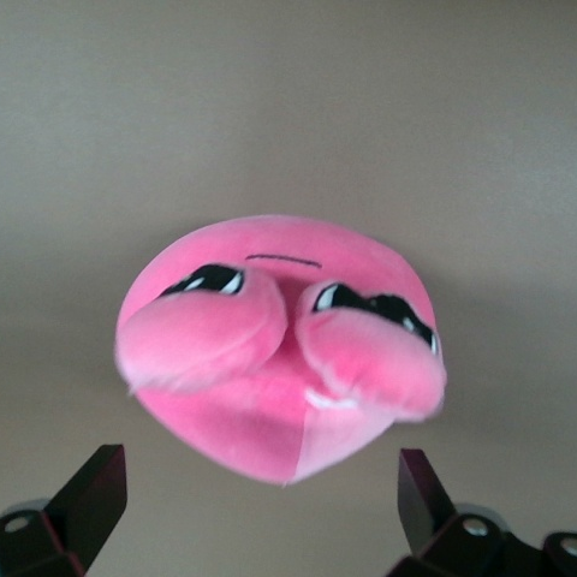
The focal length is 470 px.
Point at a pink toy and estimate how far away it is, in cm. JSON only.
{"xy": [277, 341], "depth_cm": 16.1}
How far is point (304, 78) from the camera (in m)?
0.311
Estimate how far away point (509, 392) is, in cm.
35.0
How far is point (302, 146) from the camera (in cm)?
31.9
